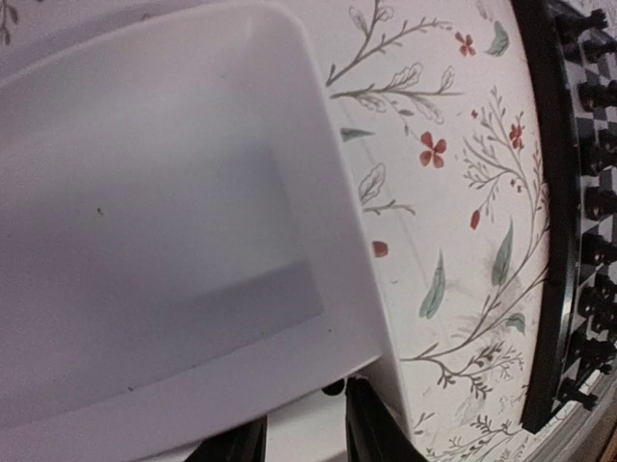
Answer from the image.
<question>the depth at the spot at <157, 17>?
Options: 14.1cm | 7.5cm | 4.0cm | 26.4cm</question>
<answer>7.5cm</answer>
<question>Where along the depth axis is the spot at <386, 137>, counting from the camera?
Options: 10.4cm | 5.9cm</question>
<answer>10.4cm</answer>
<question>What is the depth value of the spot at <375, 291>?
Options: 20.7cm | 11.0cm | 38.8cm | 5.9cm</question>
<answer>11.0cm</answer>
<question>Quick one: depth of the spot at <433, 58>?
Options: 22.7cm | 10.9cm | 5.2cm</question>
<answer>10.9cm</answer>
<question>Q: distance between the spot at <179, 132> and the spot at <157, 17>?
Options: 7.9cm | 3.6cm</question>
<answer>3.6cm</answer>
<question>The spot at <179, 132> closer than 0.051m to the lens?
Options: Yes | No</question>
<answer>No</answer>
